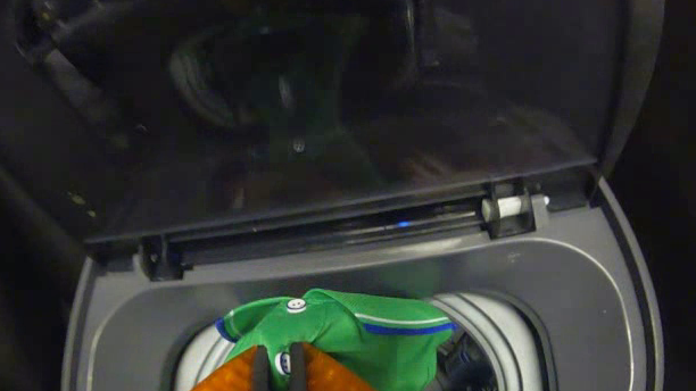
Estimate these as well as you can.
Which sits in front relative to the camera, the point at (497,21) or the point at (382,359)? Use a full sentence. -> Between the point at (497,21) and the point at (382,359), the lens is nearest to the point at (382,359).
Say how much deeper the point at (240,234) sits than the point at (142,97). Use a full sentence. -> Measured from the camera, the point at (240,234) sits behind the point at (142,97) by 10.4 centimetres.
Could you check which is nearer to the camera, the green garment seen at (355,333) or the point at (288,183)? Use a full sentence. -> Between the green garment seen at (355,333) and the point at (288,183), the one closer to the camera is the green garment seen at (355,333).
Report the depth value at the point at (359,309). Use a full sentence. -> Along the camera's viewing axis, the point at (359,309) is 14.9 centimetres out.
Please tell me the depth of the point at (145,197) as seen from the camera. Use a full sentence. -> The point at (145,197) appears at a camera distance of 24.9 centimetres.
